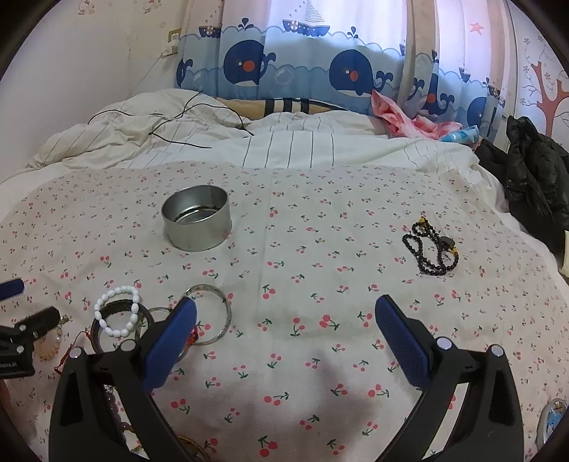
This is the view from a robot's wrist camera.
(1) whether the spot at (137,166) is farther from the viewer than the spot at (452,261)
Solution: yes
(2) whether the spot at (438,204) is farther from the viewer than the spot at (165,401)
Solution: yes
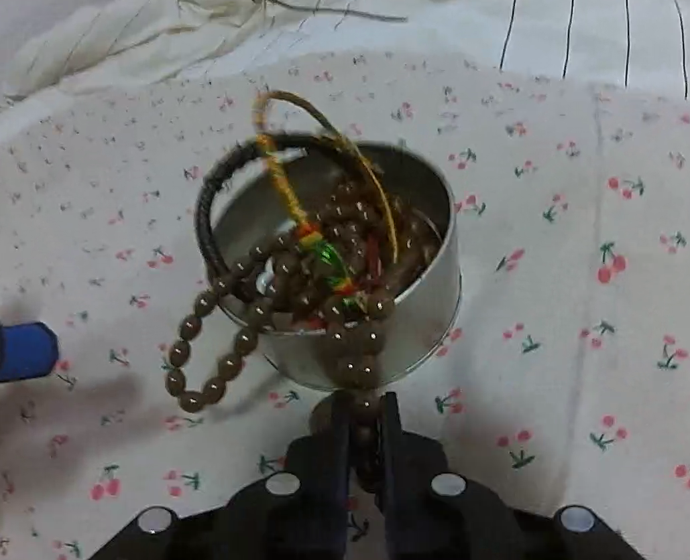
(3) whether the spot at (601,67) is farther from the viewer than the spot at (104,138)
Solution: no
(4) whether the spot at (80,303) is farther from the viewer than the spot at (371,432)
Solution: yes
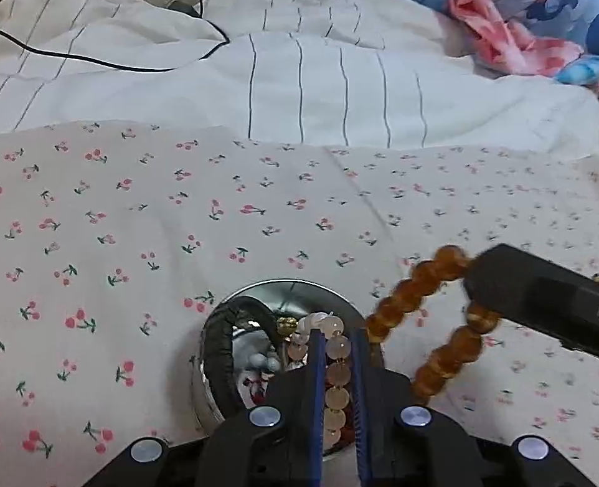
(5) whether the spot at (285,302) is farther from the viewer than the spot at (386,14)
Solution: no
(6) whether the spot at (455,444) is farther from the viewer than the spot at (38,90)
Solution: no
